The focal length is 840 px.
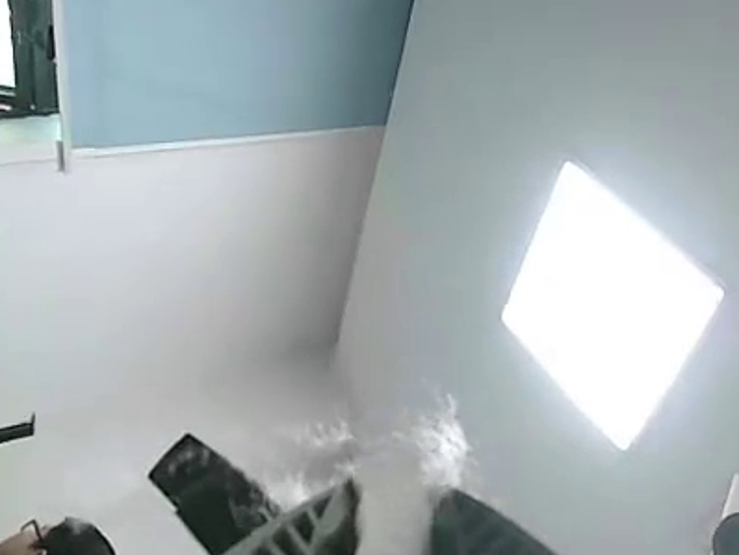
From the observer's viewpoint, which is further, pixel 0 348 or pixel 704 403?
pixel 0 348

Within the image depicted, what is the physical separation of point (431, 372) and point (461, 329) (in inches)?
10.98

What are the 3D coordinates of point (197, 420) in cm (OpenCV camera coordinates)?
(-66.6, 55.6, 327.0)

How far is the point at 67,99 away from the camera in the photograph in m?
2.31

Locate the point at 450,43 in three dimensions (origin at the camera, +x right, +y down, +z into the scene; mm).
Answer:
(235, -673, 2467)

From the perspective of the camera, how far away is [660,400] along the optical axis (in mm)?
1938

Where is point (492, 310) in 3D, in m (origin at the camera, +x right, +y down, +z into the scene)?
(0.373, 0.101, 2.512)

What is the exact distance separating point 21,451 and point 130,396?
416 mm

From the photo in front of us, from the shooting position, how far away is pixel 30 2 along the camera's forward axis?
216.7cm

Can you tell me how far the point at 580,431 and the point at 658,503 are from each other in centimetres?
30.1

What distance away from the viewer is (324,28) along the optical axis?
2568 millimetres

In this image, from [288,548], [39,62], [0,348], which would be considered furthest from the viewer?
[0,348]

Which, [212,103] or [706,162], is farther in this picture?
[212,103]

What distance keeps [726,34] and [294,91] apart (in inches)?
54.11

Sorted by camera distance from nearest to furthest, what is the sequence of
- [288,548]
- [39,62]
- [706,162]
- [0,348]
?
[288,548]
[706,162]
[39,62]
[0,348]

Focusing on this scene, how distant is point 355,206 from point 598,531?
1.48 m

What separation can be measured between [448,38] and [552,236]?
70.0 cm

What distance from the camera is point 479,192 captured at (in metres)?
2.46

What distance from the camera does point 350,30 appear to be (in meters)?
2.62

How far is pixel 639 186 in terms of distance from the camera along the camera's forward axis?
75.37 inches

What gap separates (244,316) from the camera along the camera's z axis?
3238 mm

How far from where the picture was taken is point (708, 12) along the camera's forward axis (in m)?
1.70

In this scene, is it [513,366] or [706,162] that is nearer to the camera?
[706,162]
